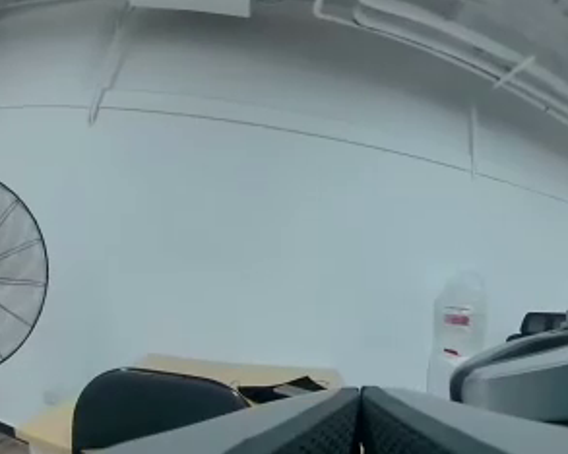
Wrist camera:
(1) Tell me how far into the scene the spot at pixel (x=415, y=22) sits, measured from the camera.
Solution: approximately 152 centimeters
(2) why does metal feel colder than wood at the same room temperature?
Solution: metal conducts heat away from your skin faster than wood does.
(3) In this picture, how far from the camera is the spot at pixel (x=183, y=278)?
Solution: approximately 170 centimeters
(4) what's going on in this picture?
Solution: it's a tilted indoor view of a big pale wall with pipes up near the ceiling, a light wood-coloured surface and a dark rounded object low down, a clear bottle on the right, and part of a round dark-rimmed thing on the left.
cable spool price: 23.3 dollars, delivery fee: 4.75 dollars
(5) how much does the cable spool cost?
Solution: 23.3 dollars
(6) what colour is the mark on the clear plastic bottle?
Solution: red
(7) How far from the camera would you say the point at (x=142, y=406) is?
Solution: approximately 61 centimeters
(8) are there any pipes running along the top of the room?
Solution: yes, at the upper right
